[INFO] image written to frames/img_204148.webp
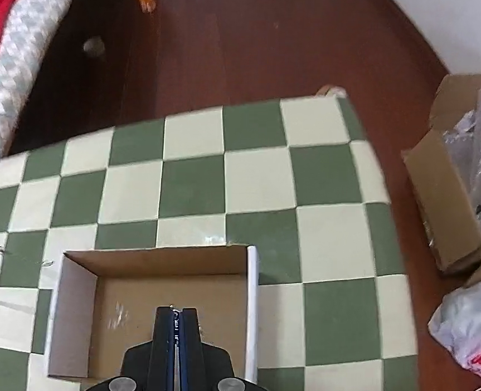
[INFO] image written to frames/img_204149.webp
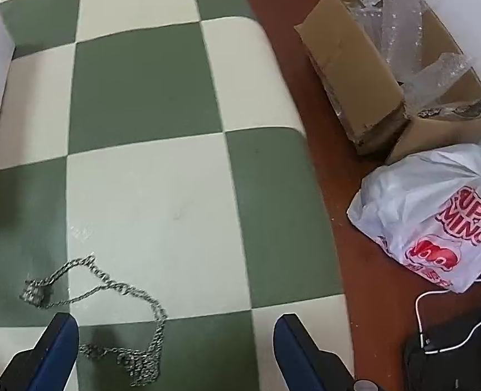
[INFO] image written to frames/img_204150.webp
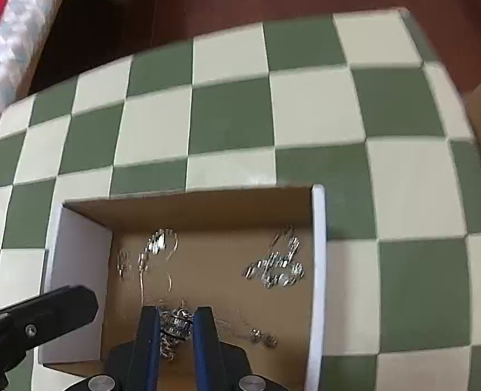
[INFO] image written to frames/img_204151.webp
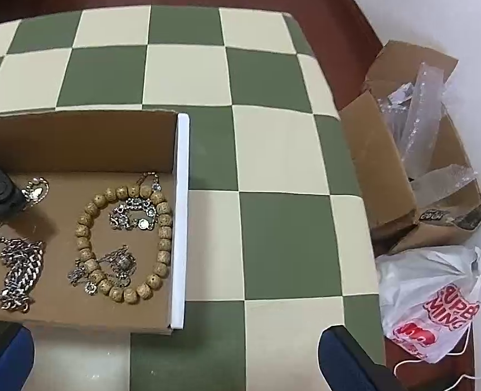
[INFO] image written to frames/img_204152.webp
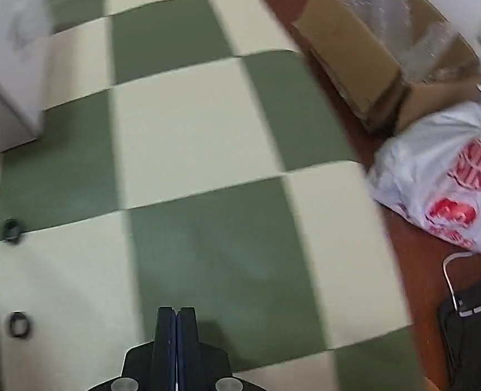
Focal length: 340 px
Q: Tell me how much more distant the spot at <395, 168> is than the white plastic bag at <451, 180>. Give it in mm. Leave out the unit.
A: 76
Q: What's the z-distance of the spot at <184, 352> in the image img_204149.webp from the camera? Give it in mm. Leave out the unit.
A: 125
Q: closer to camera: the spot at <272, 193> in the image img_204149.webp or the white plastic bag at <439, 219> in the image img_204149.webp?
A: spot at <272, 193> in the image img_204149.webp
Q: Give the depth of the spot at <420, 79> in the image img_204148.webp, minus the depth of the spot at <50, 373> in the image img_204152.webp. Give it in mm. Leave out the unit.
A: 918
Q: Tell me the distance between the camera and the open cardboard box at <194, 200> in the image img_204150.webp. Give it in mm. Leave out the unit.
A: 213
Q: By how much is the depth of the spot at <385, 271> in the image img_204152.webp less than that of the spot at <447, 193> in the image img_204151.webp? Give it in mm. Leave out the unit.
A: 524
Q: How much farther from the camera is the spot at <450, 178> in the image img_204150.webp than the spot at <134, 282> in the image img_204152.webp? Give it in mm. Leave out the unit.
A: 100
